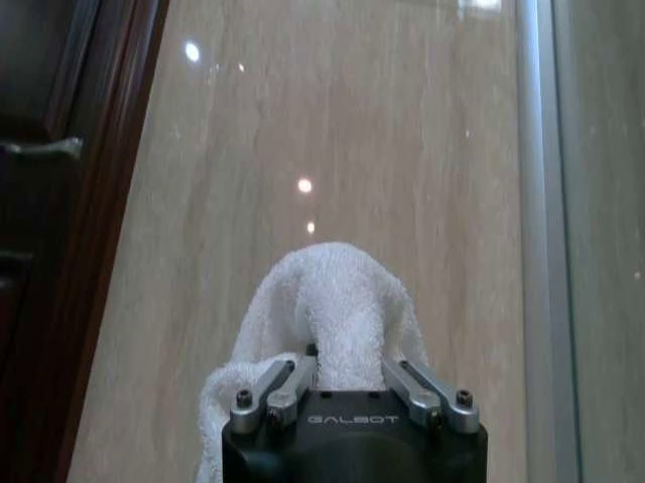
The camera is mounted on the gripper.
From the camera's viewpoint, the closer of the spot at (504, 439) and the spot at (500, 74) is the spot at (504, 439).
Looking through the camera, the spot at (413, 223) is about 43.2 cm away.
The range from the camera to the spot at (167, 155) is 43.5 cm.
